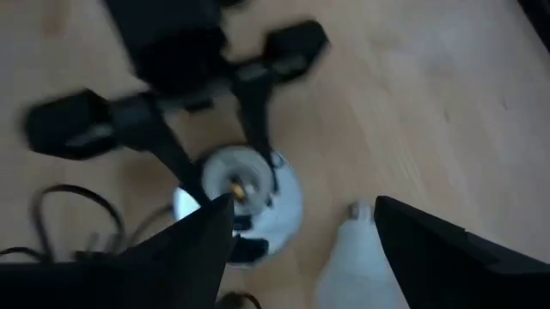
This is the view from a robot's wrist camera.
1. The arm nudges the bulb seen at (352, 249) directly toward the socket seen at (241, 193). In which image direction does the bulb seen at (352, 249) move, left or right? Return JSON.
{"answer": "left"}
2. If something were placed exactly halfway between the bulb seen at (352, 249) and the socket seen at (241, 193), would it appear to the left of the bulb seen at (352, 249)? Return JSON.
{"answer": "yes"}
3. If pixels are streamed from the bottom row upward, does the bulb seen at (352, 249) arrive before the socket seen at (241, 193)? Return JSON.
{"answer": "yes"}
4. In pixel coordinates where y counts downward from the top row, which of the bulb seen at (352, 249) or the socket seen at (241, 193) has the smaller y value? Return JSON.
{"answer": "the socket"}
